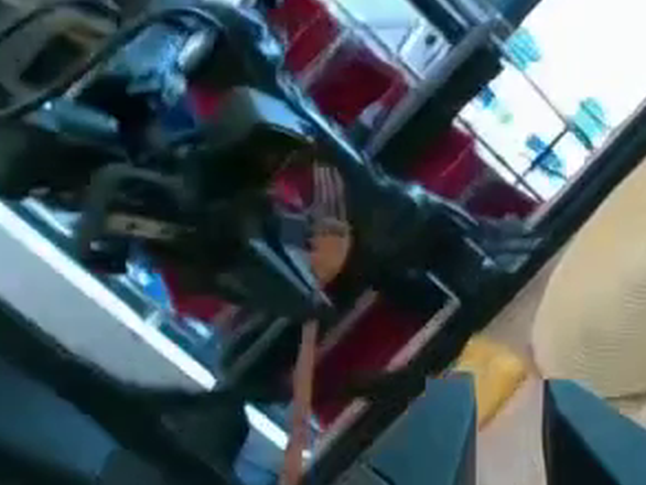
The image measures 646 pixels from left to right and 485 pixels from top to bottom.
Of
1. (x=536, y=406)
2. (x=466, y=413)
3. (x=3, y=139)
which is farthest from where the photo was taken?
(x=536, y=406)

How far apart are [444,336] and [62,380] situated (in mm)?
404

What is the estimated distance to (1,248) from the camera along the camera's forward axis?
8.309 feet

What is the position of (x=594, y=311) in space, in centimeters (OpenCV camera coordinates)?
(22.0, 5.6, 55.3)

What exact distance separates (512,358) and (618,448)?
1.900ft

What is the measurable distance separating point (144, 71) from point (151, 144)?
0.203 ft

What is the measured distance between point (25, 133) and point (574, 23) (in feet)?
7.123

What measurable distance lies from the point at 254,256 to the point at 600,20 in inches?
86.00

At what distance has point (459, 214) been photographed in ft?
2.538

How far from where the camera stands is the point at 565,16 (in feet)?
7.386

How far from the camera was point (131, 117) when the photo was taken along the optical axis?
19.13 inches

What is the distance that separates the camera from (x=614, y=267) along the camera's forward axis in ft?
1.898

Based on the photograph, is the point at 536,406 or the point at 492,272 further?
the point at 492,272

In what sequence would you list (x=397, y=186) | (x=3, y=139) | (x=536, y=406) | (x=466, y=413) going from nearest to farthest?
(x=466, y=413) → (x=3, y=139) → (x=536, y=406) → (x=397, y=186)

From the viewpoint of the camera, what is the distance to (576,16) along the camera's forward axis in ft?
7.373

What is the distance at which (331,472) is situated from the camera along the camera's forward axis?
0.810 metres

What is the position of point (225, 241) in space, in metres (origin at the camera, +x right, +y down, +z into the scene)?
(-0.051, 0.000, 0.405)

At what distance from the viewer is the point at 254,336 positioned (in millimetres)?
1193

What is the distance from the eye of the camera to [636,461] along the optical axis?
70 millimetres

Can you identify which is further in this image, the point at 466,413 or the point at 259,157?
the point at 259,157

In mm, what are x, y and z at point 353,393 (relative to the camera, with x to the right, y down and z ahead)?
(37, 171, 807)

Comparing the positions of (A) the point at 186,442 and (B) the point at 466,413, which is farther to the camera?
(A) the point at 186,442

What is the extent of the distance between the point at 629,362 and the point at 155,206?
31.4 centimetres
